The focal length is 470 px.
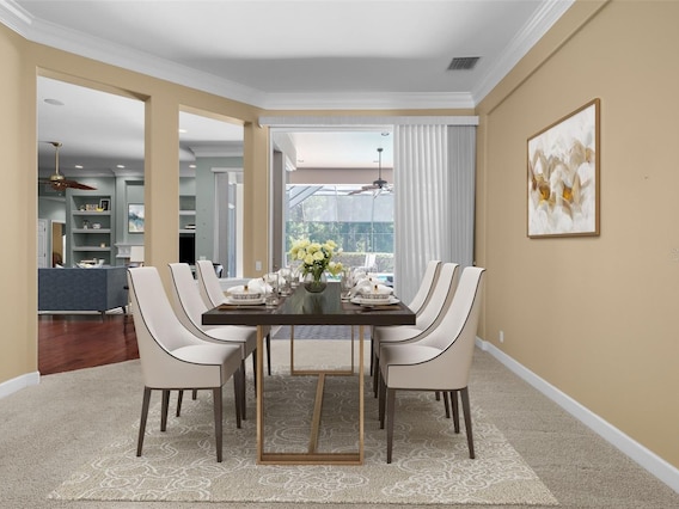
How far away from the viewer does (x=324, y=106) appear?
208 inches

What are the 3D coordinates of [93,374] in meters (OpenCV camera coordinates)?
(-2.05, 1.00, 3.90)

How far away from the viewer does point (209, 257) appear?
8.23 m

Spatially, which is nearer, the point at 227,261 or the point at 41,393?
the point at 41,393

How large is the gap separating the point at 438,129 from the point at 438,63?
0.96 m

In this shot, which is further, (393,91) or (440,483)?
(393,91)

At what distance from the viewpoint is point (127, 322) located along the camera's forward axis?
643 cm

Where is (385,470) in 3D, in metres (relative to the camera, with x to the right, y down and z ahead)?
(0.21, 0.99, 2.18)

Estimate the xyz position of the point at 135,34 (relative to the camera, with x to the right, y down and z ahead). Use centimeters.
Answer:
(-166, -179, 381)

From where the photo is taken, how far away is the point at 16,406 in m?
3.07

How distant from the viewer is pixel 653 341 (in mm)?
2238

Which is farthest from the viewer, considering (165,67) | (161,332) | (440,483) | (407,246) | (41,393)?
(407,246)

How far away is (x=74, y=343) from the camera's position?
5.12 metres

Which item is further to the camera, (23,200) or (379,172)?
(379,172)

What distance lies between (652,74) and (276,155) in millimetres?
4840

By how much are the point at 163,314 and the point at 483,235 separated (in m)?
3.49

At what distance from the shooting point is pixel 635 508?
1903mm

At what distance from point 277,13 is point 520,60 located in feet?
6.47

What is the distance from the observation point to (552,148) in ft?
10.7

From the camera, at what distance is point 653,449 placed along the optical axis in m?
2.23

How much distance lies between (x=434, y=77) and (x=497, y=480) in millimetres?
3805

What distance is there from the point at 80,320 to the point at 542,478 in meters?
6.35

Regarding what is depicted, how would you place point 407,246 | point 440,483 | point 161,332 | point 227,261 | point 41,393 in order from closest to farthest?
point 440,483 < point 161,332 < point 41,393 < point 407,246 < point 227,261
